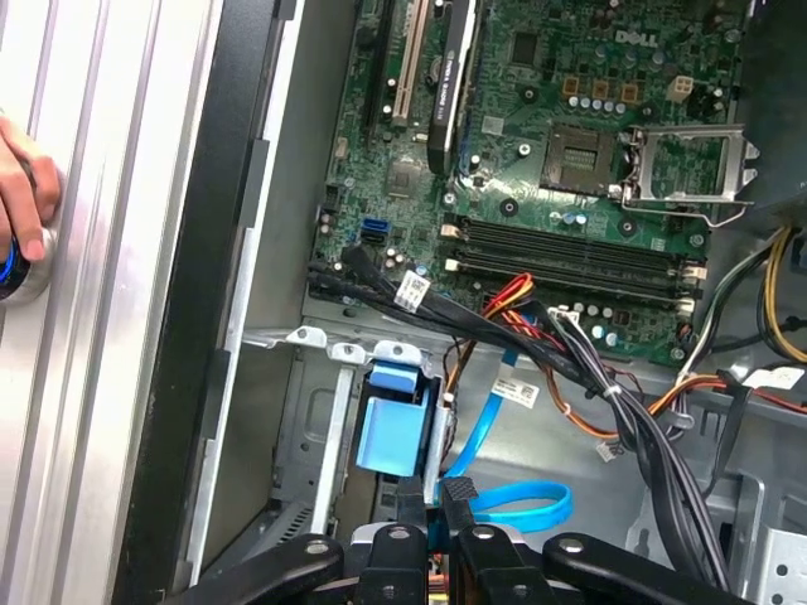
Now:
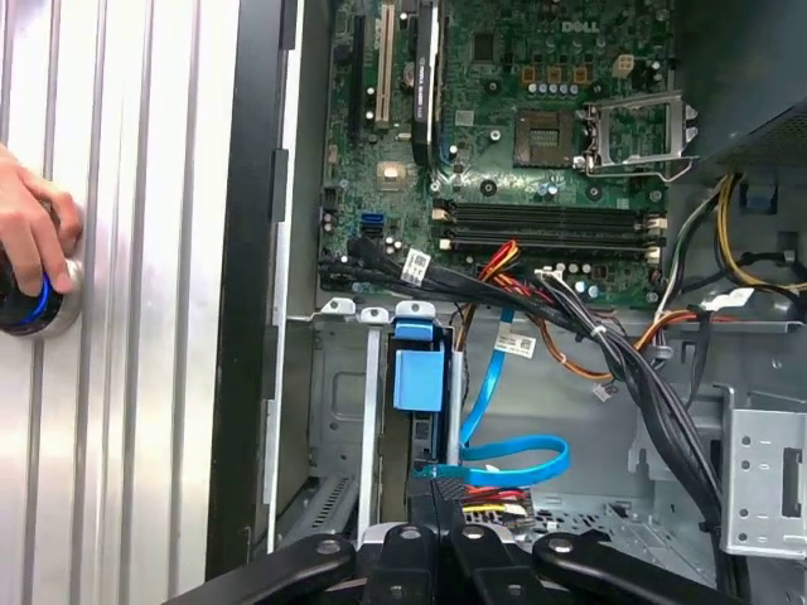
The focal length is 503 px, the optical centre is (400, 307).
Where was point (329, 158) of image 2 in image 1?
[337, 151]
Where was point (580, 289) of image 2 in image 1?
[597, 335]
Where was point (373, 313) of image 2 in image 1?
[347, 350]
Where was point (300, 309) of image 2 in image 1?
[277, 320]
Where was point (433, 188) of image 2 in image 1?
[447, 200]
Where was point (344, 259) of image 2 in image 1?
[338, 266]
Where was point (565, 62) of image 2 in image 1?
[614, 76]
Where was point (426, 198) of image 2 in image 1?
[438, 210]
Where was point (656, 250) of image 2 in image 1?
[689, 302]
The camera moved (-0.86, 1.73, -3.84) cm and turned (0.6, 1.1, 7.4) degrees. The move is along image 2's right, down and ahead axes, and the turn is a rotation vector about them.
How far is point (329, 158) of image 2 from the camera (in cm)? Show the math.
In image 1: (337, 151)
Lens distortion: small
With the camera's turn undone = (337, 151) rotated by (-0.6, -1.1, -7.4) degrees = (308, 166)
Shift in x = 308 - 329 = -21 px
Pixels from centre = 308 - 400 = -92 px
Depth = (focal length · move right - pixels from centre · move ahead) / shift = (503 · (-0.86) - (-92) · (-3.84)) / (-21) = (-432.58 - 353.28) / (-21) = -785.86 / (-21) = 37.4 cm
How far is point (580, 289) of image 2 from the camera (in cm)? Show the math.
In image 1: (597, 335)
Lens distortion: small
With the camera's turn undone = (597, 335) rotated by (-0.6, -1.1, -7.4) degrees = (588, 315)
Shift in y = 315 - 289 = 26 px
Pixels from centre = 315 - 307 = 8 px
Depth = (focal length · move down - pixels from centre · move ahead) / shift = (503 · 1.73 - 8 · (-3.84)) / 26 = (870.19 - (-30.72)) / 26 = 900.91 / 26 = 34.7 cm
